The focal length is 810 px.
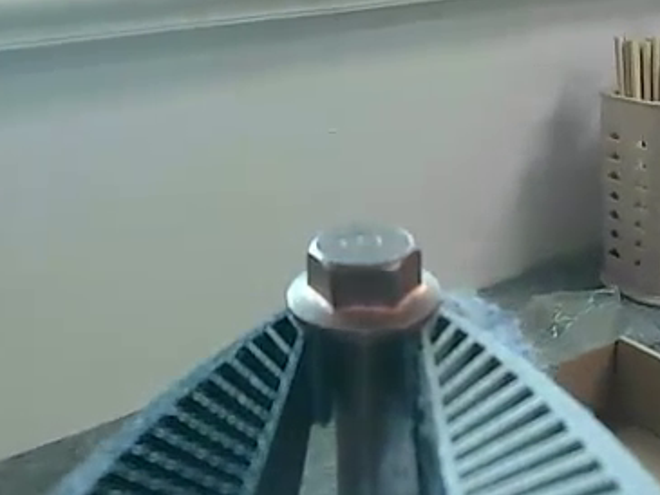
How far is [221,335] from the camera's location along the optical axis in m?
0.56

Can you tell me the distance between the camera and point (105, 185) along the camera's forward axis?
0.49 meters

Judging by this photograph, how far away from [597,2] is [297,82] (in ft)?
0.92

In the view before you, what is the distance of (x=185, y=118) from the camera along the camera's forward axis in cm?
50.3

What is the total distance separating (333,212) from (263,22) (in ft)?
0.47

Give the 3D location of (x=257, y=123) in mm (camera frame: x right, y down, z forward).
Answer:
(-47, -80, 528)

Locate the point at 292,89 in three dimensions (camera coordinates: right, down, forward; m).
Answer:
(-0.025, -0.104, 0.533)

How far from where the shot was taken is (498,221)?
25.85 inches

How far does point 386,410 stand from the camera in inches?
4.61

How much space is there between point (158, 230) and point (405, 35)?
21.7 cm

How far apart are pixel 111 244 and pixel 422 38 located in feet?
0.84

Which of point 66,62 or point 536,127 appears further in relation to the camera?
point 536,127

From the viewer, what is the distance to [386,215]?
59.9 centimetres

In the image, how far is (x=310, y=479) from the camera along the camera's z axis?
18.19 inches

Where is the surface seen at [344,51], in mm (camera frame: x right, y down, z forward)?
(10, -133, 543)

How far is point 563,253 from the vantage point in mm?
706

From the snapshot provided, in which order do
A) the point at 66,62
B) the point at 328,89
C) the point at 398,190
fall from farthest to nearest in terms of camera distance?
the point at 398,190
the point at 328,89
the point at 66,62

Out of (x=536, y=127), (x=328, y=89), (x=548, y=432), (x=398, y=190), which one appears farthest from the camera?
(x=536, y=127)

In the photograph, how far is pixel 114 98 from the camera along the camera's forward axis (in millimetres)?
479

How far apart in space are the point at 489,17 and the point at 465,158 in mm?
108

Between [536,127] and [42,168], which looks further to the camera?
[536,127]

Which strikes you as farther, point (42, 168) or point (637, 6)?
point (637, 6)

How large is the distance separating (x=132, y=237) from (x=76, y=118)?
8.1 centimetres
